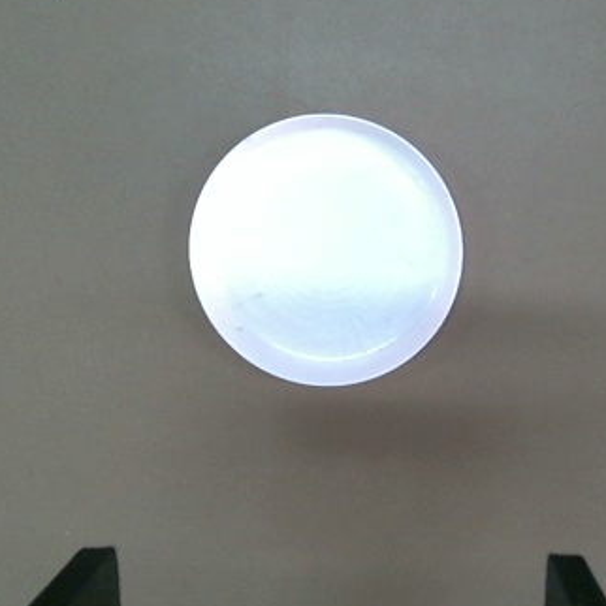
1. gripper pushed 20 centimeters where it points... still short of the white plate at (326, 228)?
Yes
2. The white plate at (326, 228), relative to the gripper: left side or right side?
Left
